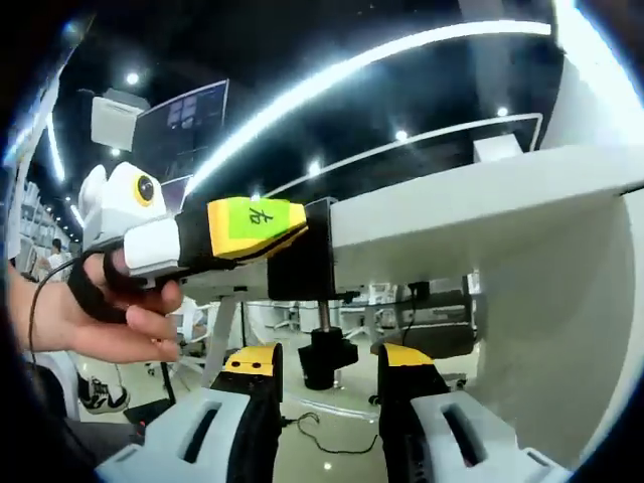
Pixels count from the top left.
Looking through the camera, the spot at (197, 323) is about 118.0 centimetres away.
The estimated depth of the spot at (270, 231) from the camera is 10.1 centimetres.
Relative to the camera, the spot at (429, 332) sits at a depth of 92.4 centimetres.
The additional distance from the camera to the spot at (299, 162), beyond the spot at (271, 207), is 347.3 centimetres.
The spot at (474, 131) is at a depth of 242.4 centimetres.
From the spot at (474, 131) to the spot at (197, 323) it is 406.3 centimetres.
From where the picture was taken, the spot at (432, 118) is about 249.6 centimetres away.
